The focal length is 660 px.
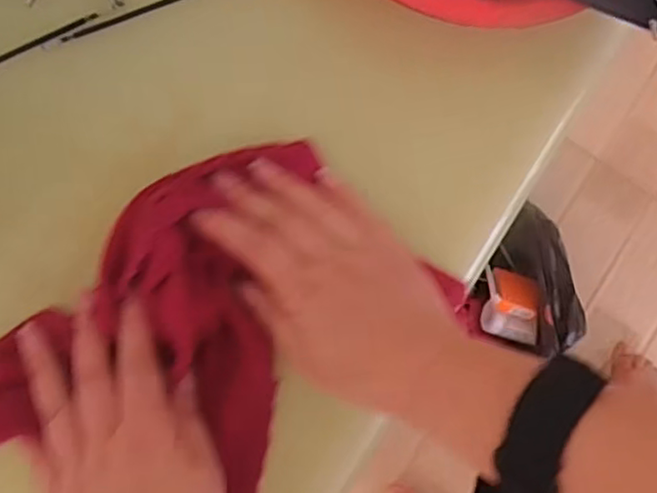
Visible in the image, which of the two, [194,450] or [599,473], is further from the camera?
[194,450]

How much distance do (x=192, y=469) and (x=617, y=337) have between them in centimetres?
79.7

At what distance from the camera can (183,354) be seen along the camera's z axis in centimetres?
33.2

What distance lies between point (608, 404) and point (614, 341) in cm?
76.8

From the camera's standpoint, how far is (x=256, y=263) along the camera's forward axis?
33.4cm

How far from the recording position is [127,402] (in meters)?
0.331

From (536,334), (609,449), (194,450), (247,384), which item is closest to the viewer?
(609,449)

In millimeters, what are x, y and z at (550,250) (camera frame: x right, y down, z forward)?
(285, 5, 870)

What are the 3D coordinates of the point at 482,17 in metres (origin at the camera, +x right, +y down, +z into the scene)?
(0.081, -0.122, 0.350)

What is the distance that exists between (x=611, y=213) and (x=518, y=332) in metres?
0.240

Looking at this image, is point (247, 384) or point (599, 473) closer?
point (599, 473)

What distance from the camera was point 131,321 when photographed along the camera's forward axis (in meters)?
0.336

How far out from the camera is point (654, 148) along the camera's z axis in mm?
988

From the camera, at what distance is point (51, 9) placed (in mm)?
350

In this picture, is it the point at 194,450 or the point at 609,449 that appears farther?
the point at 194,450

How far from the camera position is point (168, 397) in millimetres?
337

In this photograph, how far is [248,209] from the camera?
13.50 inches

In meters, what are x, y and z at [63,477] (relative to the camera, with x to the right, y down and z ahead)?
(-0.131, 0.114, 0.329)

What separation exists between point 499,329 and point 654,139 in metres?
0.375

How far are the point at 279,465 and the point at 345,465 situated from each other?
0.125 feet

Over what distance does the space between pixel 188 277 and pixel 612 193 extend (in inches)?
31.99

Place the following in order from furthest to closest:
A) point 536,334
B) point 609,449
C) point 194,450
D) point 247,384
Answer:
1. point 536,334
2. point 247,384
3. point 194,450
4. point 609,449

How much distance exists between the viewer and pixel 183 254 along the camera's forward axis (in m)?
0.334
